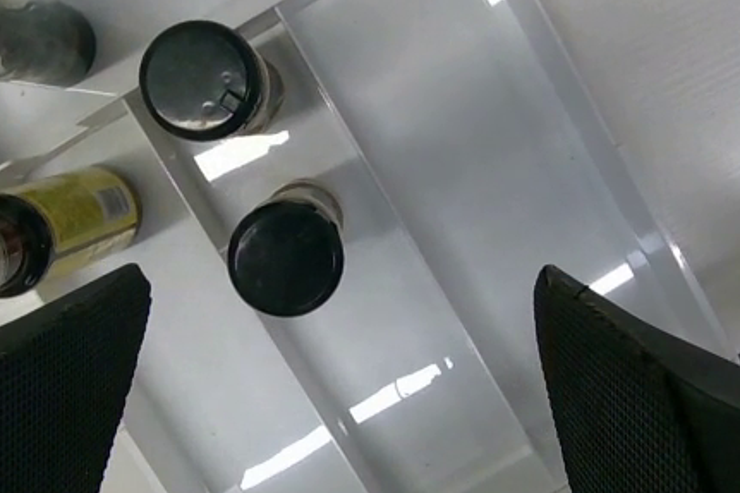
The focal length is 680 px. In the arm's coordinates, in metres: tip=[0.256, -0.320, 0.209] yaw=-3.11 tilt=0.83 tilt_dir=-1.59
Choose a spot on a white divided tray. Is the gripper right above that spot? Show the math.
White divided tray: at (339, 445)
Going straight down, the gripper lands at: (333, 232)
Error right in the image ≈ 0.003 m
Error up in the image ≈ -0.118 m
Image right, in the arm's axes = (cos(yaw), sin(yaw)) = (cos(-3.11), sin(-3.11)) = (-1.000, -0.032)
Image up, in the arm's axes = (-sin(yaw), cos(yaw)) = (0.032, -1.000)
Move = error right · image right + error up · image up = 0.003 · (-1.000, -0.032) + (-0.118) · (0.032, -1.000) = (-0.007, 0.118) m
Target = tip + move = (0.256, -0.320) + (-0.007, 0.118) = (0.249, -0.202) m
Length of the move = √((-0.007)² + 0.118²) = 0.118 m
Lined up (within 0.02 m)? 0.118 ≥ 0.02, so no
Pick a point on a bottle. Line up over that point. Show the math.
Bottle: at (23, 236)
Going straight down, the gripper lands at: (333, 232)
Error right in the image ≈ -0.105 m
Error up in the image ≈ -0.001 m
Image right, in the arm's axes = (cos(yaw), sin(yaw)) = (cos(-3.11), sin(-3.11)) = (-1.000, -0.032)
Image up, in the arm's axes = (-sin(yaw), cos(yaw)) = (0.032, -1.000)
Move = error right · image right + error up · image up = -0.105 · (-1.000, -0.032) + (-0.001) · (0.032, -1.000) = (0.105, 0.004) m
Target = tip + move = (0.256, -0.320) + (0.105, 0.004) = (0.361, -0.316) m
Length of the move = √(0.105² + 0.004²) = 0.105 m
Lined up to begin with (within 0.02 m)? 0.105 ≥ 0.02, so no
